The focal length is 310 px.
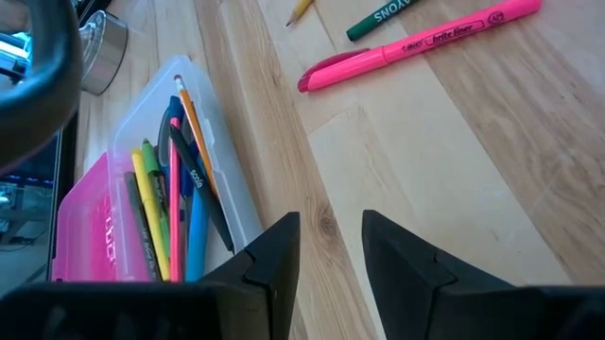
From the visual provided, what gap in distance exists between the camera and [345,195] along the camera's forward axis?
185 millimetres

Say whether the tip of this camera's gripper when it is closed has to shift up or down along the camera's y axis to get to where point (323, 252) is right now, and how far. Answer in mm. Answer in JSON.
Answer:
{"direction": "down", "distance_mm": 29}

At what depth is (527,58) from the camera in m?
0.14

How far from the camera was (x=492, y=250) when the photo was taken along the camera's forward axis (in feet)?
0.45

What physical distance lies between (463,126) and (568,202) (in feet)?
0.18

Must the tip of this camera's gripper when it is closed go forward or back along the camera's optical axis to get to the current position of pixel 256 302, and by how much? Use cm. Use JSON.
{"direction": "back", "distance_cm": 5.9}

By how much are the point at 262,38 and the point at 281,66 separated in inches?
1.71

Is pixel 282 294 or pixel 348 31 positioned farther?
pixel 348 31

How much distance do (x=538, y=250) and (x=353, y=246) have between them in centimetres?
8.6

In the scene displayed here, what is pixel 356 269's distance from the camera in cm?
17.1

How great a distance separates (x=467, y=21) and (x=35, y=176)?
3632 mm

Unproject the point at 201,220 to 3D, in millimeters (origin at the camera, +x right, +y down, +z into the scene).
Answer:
(-81, 37, 241)

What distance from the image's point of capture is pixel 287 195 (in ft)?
0.69

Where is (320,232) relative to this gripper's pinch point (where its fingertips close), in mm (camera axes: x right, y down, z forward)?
(0, 18, 80)

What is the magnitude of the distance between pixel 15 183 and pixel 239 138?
3535mm

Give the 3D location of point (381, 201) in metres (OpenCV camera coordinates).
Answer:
(0.043, 0.016, 0.171)

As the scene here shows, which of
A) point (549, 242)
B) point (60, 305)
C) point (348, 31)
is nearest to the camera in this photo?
point (60, 305)

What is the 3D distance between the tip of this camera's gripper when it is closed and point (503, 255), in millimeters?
82

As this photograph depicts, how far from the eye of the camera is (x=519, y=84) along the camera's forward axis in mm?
143

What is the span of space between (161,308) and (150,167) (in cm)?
28.3

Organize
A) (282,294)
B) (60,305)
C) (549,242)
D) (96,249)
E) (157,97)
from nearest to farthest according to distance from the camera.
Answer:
(60,305)
(282,294)
(549,242)
(157,97)
(96,249)

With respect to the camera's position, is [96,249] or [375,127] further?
[96,249]

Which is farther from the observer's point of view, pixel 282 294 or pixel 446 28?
pixel 446 28

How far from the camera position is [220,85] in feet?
0.94

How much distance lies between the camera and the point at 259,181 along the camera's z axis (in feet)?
0.75

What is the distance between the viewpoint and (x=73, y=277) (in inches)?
13.29

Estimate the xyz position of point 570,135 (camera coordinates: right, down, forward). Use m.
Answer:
(0.113, -0.016, 0.128)
